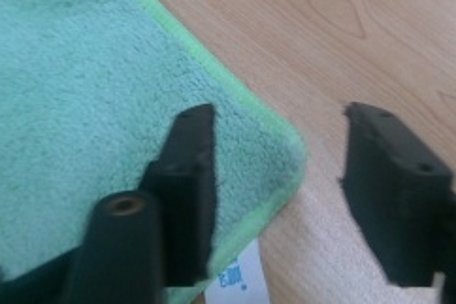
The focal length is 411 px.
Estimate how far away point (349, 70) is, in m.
0.167
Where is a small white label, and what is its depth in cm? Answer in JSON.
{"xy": [240, 293], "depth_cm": 13.5}
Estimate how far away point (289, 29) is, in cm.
17.2
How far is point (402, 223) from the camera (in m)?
0.074
